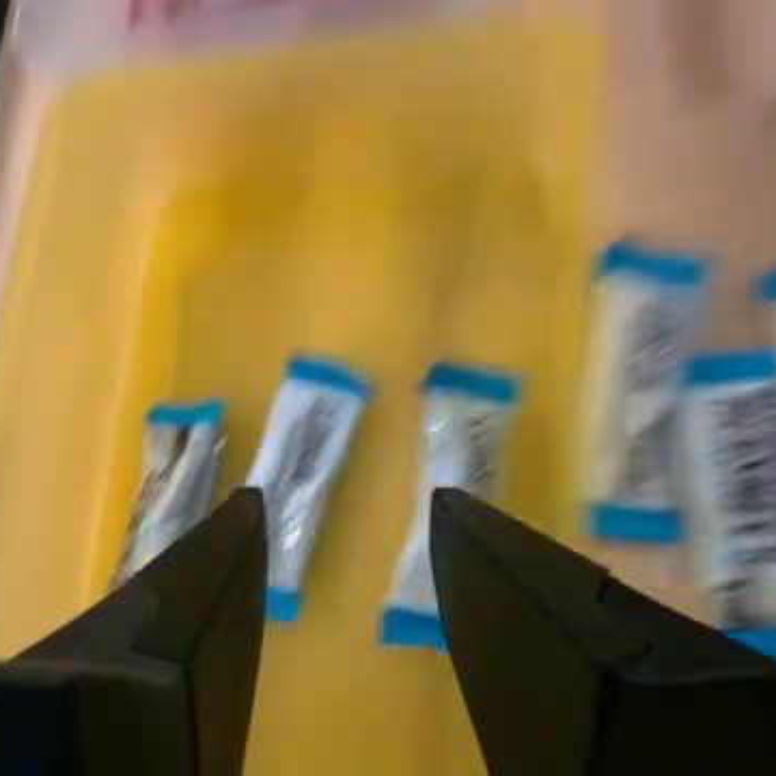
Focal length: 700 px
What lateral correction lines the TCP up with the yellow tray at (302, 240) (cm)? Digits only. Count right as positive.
-0.4
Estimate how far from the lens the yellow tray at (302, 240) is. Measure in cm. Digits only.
27.9
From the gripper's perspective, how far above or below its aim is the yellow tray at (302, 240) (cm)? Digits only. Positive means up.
1.8
